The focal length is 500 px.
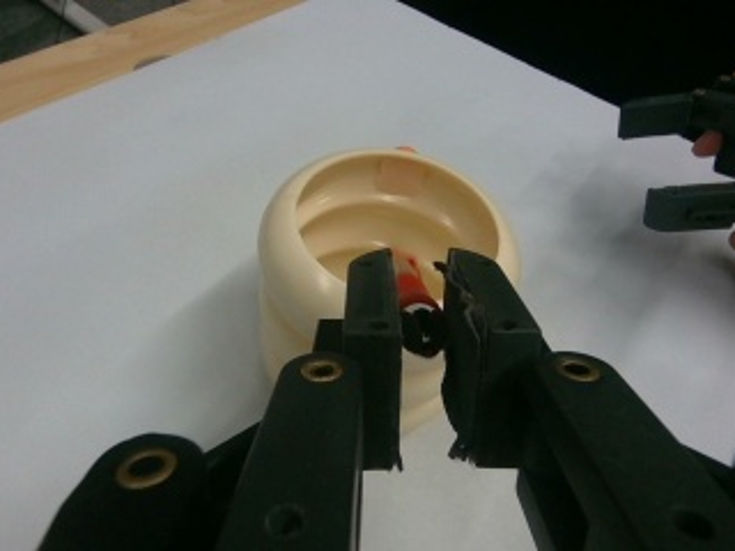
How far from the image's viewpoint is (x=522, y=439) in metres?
0.079

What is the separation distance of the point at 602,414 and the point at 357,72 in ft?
1.382

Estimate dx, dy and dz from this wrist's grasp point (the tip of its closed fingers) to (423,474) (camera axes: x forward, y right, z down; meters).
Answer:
(0.117, 0.015, 0.084)

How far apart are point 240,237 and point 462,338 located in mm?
235

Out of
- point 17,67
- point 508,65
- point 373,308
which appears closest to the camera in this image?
point 373,308

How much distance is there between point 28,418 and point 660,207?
12.34 inches

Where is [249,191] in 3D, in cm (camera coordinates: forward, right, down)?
(32.6, -7.7, -5.5)

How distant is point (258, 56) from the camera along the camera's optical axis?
1.404ft

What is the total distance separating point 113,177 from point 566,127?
0.360 metres

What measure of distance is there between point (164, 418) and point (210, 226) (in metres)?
0.121

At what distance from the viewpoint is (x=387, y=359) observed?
7.9cm

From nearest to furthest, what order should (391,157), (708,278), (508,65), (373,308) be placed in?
(373,308) < (391,157) < (708,278) < (508,65)

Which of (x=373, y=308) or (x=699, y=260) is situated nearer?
(x=373, y=308)

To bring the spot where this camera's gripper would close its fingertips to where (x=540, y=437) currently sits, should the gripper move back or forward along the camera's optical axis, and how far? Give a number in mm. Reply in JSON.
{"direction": "back", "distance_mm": 40}

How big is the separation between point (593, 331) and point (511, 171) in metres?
0.144

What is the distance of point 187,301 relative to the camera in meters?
0.268

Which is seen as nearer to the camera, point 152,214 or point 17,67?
point 152,214

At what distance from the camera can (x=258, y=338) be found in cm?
26.0

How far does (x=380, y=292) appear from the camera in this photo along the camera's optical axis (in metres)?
0.092

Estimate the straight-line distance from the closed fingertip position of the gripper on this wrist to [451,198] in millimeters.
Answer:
118

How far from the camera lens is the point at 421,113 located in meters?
0.411

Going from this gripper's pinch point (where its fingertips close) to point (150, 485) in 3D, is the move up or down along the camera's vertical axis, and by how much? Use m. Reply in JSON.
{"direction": "down", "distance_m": 0.016}

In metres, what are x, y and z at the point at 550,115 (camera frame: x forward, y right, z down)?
(0.440, 0.162, -0.142)

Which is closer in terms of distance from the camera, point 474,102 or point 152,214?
point 152,214

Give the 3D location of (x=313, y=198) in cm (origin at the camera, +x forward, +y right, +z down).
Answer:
(20.8, -2.2, -3.2)

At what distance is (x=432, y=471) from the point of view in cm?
23.1

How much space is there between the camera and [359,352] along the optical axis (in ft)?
0.260
